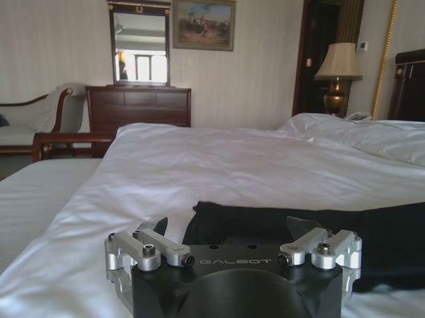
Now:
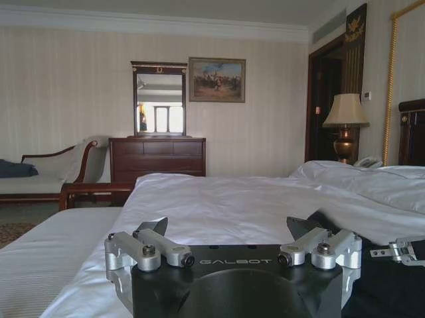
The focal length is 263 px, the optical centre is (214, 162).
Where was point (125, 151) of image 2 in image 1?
[104, 101]
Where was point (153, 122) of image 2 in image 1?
[133, 71]
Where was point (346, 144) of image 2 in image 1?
[336, 98]
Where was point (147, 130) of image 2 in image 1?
[127, 79]
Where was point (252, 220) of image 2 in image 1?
[245, 169]
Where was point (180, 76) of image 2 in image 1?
[163, 18]
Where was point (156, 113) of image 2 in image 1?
[137, 62]
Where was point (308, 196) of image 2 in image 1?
[301, 147]
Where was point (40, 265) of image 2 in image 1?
[12, 218]
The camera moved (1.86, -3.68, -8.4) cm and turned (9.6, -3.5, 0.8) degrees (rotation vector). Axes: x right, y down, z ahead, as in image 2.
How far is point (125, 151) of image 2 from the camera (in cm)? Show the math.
In image 1: (104, 101)
Lens distortion: small
Corrected for the turn = (104, 101) rotated by (-9.6, 3.5, -0.8) degrees = (124, 148)
Shift in y = 148 − 151 = -3 px, too small to triangulate
Depth by eye ≈ 312.6 cm
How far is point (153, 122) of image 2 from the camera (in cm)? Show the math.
In image 1: (133, 71)
Lens distortion: small
Corrected for the turn = (133, 71) rotated by (-9.6, 3.5, -0.8) degrees = (152, 120)
Shift in y = 120 − 122 = -2 px, too small to triangulate
Depth by eye ≈ 356.2 cm
